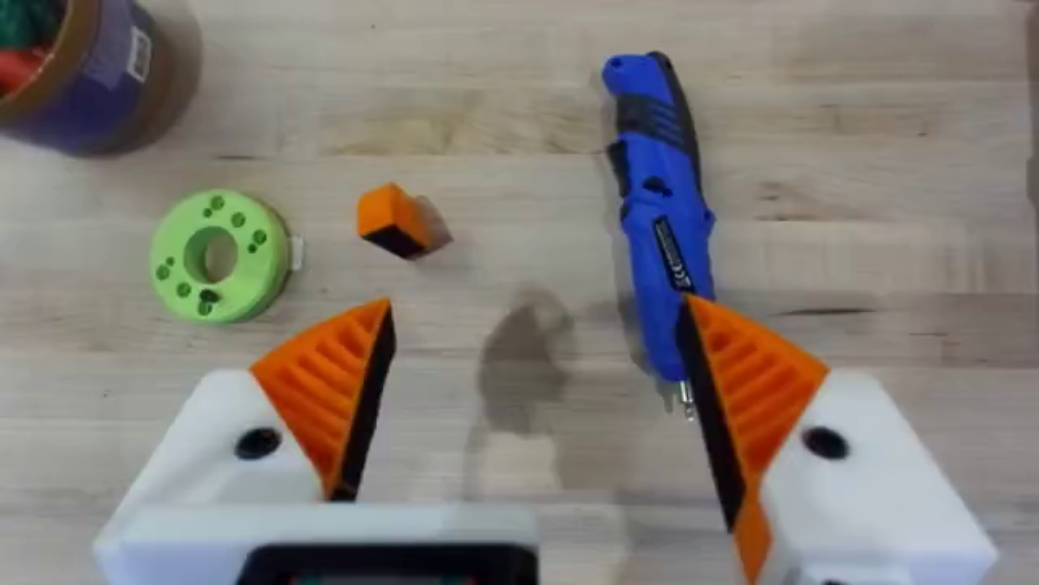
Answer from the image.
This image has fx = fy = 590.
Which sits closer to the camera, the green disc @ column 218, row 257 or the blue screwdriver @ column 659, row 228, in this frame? I'd say the blue screwdriver.
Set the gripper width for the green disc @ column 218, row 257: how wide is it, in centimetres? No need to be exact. About 9 centimetres across.
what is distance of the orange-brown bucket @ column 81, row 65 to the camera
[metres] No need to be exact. Somewhere near 0.34 metres.
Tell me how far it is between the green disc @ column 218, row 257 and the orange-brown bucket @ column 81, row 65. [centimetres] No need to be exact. It's about 13 centimetres.
